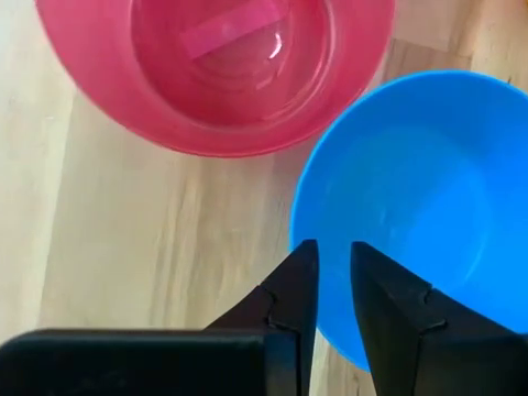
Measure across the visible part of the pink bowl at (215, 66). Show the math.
True span ≈ 11.1 cm
Edges: (74, 78), (370, 78)
Span in pixels = 370 − 74 = 296 px
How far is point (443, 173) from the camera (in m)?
0.18
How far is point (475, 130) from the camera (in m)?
0.16
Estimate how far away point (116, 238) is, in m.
0.16
